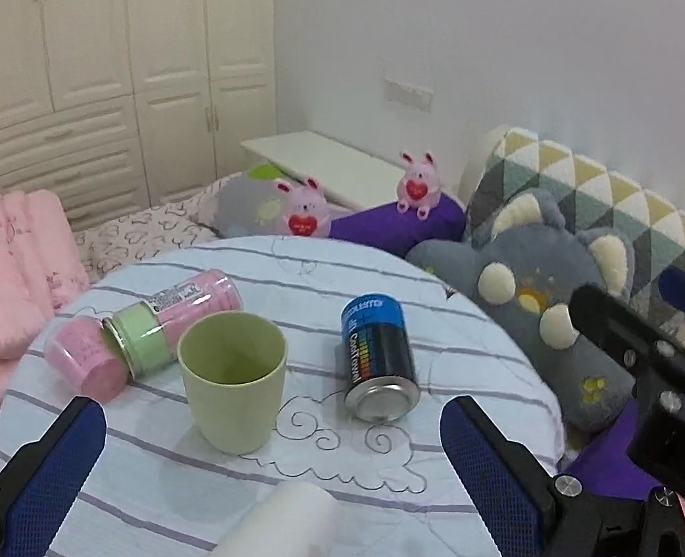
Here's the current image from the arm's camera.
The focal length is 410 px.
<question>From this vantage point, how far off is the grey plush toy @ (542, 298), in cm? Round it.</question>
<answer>80 cm.</answer>
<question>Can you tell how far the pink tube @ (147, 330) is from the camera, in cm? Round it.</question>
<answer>33 cm.</answer>
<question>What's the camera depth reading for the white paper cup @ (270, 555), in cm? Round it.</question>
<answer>18 cm.</answer>
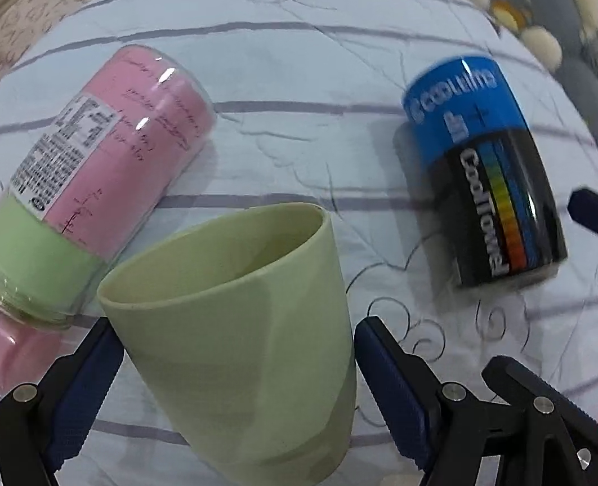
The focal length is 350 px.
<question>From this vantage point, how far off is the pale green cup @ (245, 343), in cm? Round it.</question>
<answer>8 cm.</answer>
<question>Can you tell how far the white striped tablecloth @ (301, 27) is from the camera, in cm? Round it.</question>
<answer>21 cm.</answer>
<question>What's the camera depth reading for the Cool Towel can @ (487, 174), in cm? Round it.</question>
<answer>14 cm.</answer>
